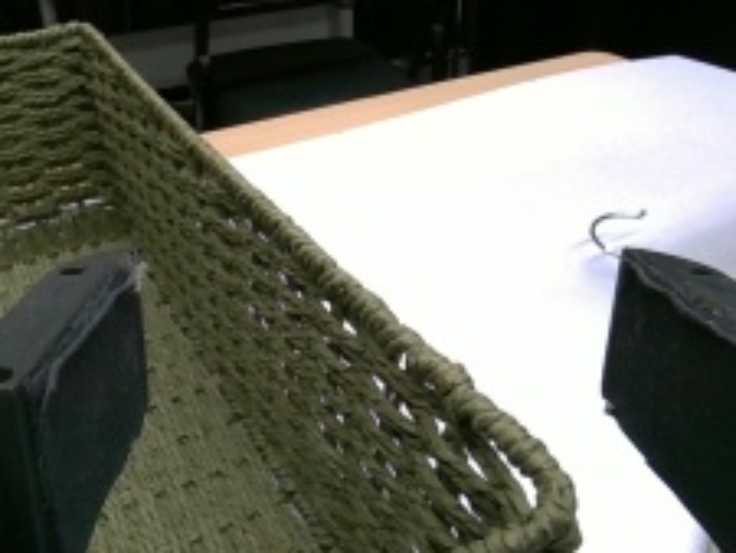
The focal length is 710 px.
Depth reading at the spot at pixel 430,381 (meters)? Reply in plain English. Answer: About 0.161 meters from the camera.
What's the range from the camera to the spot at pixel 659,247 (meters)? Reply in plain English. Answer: Depth: 0.431 meters.
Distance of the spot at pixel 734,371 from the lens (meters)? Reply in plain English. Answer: It's about 0.083 meters away.
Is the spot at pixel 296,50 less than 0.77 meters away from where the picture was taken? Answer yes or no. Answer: No
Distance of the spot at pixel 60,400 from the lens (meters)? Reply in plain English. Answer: 0.075 meters, roughly.
